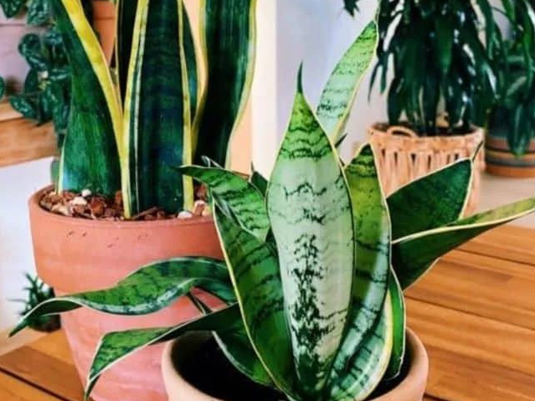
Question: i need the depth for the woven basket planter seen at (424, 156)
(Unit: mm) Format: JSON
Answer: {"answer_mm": 2192}

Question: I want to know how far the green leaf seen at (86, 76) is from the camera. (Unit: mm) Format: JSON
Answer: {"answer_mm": 885}

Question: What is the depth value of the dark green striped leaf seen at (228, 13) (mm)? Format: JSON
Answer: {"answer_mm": 918}

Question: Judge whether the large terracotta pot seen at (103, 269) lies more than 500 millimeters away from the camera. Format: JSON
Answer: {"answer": true}

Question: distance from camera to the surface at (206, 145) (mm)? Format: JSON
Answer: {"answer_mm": 937}

